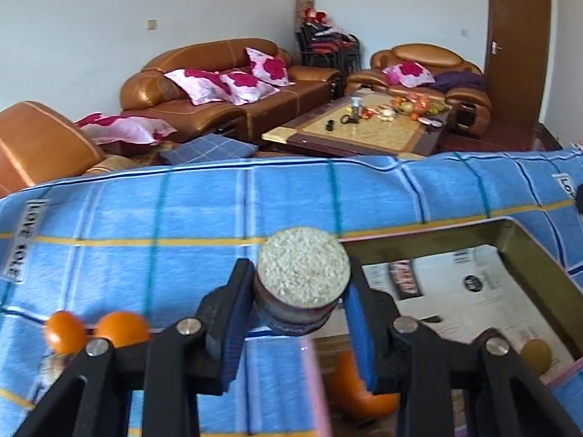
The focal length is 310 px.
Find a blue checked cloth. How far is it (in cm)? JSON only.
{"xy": [210, 146], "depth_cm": 135.5}
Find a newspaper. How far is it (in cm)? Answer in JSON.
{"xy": [462, 293], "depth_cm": 21.9}
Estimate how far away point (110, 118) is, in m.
1.268
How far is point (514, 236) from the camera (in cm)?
22.8
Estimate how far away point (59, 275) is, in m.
0.207
